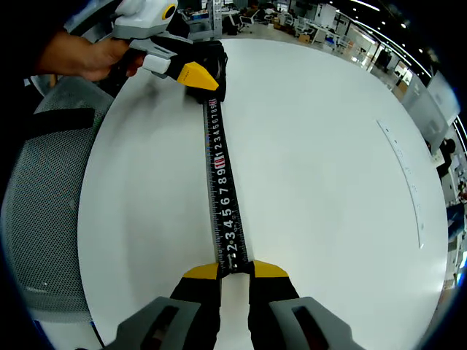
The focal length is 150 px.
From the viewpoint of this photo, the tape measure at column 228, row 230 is 4.5 in away.
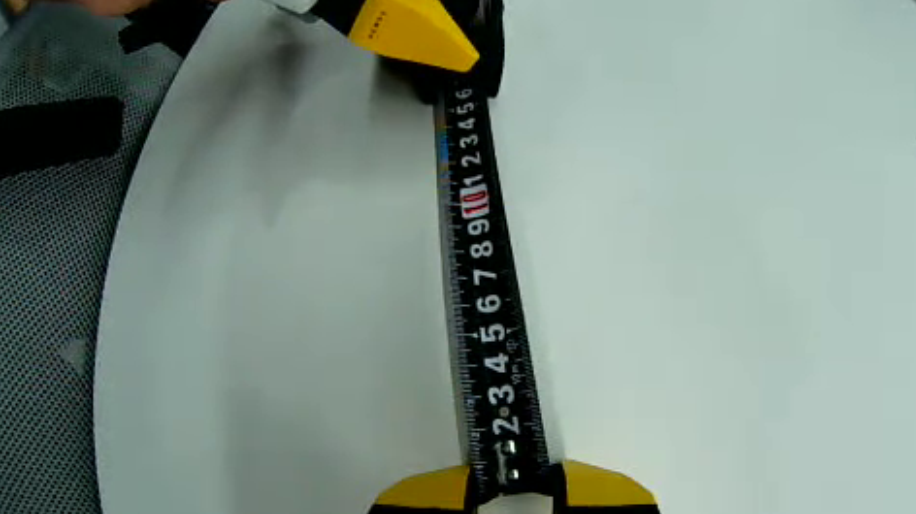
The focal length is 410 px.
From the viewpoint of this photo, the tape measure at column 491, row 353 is 4.7 in away.
